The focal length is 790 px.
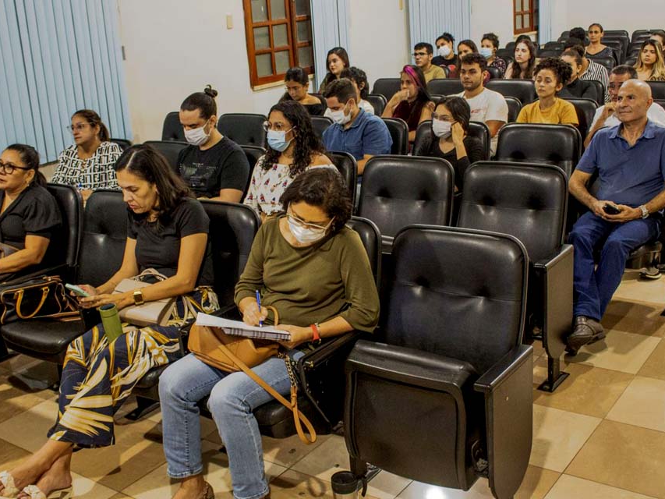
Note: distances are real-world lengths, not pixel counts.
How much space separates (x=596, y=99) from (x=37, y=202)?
4.48 metres

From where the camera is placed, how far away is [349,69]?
21.2ft

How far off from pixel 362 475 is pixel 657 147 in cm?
229

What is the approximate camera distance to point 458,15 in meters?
12.0

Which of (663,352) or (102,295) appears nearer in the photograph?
(102,295)

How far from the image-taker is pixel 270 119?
12.7 ft

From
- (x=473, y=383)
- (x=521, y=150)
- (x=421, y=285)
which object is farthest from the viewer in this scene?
(x=521, y=150)

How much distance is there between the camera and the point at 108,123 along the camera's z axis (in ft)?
22.1

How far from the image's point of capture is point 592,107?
5330 millimetres

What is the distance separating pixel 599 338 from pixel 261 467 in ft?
5.67

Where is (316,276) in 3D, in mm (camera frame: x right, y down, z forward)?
(-56, 91, 2699)

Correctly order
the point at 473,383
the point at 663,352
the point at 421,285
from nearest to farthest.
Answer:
the point at 473,383 < the point at 421,285 < the point at 663,352

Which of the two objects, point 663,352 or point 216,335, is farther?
point 663,352

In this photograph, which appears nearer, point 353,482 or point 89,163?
point 353,482

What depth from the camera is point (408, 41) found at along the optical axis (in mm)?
10733

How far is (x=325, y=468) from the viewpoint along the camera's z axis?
116 inches

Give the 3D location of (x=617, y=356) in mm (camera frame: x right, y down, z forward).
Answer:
(1300, 490, 3631)

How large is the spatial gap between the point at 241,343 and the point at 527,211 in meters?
1.55

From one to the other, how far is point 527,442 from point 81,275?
218 cm

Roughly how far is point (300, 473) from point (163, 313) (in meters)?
0.79

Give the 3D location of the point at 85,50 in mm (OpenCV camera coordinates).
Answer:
(-2000, -1612, 6437)

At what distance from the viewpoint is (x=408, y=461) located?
237 centimetres

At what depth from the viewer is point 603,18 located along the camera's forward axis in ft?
45.6
